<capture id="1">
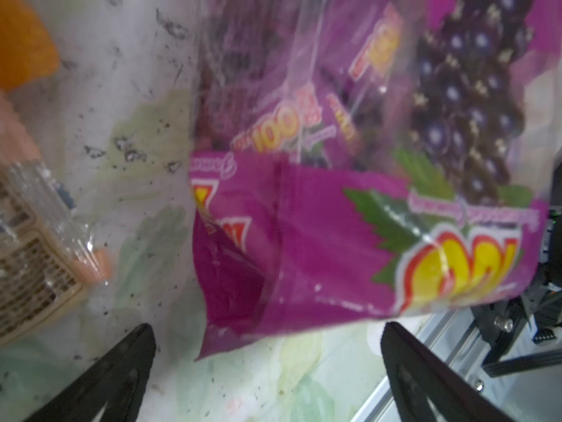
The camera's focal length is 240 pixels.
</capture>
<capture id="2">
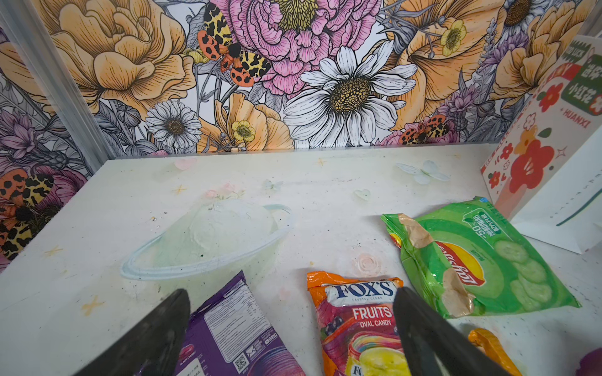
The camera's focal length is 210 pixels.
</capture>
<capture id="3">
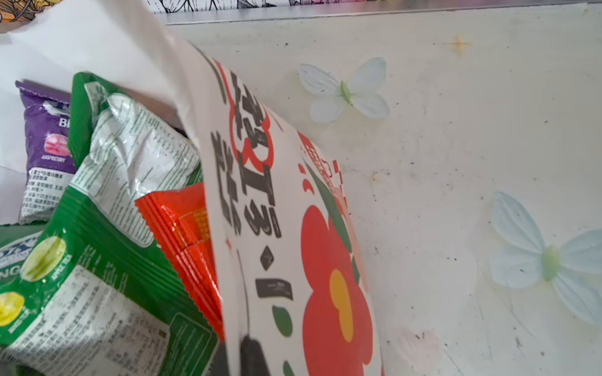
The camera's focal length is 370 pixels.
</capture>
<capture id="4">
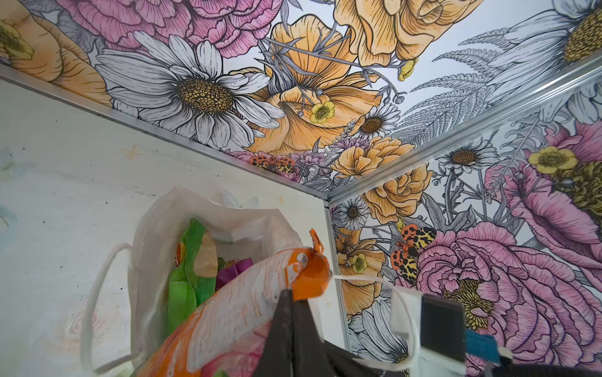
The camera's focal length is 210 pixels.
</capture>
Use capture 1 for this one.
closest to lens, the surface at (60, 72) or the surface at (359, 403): surface at (60, 72)
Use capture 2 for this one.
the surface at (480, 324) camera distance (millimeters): 269
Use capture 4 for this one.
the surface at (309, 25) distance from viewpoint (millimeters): 345
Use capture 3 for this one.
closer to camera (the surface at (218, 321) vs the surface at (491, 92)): surface at (218, 321)
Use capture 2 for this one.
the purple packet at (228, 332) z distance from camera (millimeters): 232
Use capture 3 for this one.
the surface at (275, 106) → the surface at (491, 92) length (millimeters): 235
